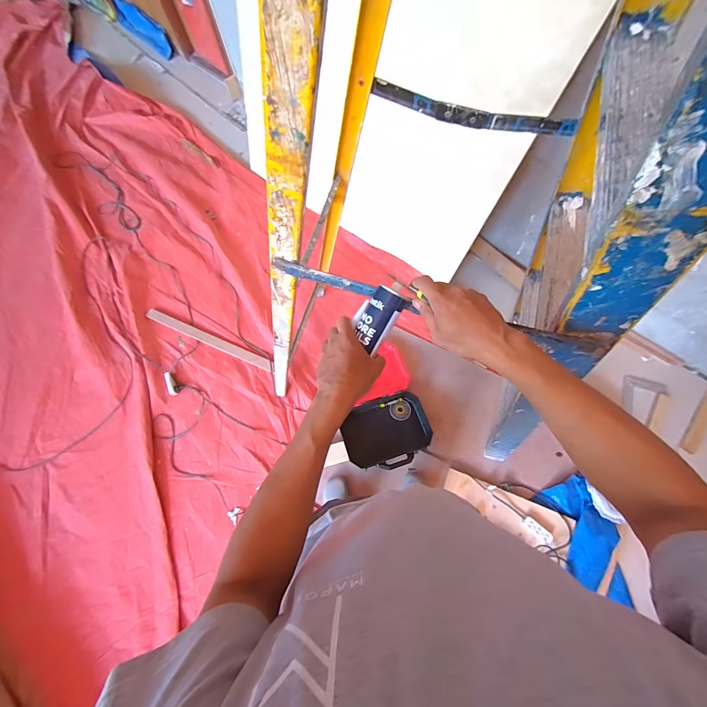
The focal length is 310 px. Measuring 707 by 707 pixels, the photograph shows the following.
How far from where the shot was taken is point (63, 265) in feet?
5.37

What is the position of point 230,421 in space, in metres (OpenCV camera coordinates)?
(-0.545, 0.303, 1.389)

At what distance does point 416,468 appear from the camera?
1313mm

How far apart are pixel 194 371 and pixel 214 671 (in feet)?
4.65

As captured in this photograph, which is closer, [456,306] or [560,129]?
[456,306]

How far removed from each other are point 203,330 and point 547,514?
1698 mm

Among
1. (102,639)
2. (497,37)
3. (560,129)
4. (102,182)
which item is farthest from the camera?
(102,182)

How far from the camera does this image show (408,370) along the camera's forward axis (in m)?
1.40

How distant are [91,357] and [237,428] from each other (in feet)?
2.71

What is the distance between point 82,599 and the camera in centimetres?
118.6

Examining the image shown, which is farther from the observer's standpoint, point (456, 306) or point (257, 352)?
point (257, 352)

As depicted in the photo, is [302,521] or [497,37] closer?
[302,521]

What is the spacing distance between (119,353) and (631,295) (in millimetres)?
1835

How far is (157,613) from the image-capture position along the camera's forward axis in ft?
3.85

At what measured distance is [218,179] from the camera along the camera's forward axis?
1804 millimetres

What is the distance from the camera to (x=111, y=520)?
4.222 ft

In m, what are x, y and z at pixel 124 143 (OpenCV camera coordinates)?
(-1.397, -1.286, 1.909)

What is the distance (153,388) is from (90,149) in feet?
5.30

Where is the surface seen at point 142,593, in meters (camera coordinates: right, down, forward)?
(-0.794, 0.903, 1.175)

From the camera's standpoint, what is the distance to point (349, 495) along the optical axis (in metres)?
1.27

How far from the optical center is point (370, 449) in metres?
1.27

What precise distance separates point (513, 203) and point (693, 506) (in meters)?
1.42

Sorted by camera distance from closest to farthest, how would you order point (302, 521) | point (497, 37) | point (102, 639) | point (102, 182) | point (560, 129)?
point (302, 521) < point (560, 129) < point (497, 37) < point (102, 639) < point (102, 182)
